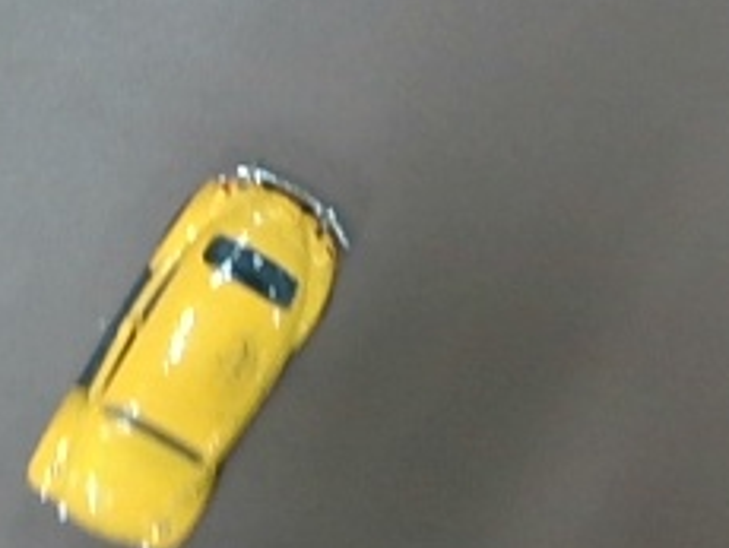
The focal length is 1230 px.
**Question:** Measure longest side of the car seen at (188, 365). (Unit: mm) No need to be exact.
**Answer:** 107 mm.

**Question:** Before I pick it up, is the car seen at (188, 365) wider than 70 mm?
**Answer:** Nope.

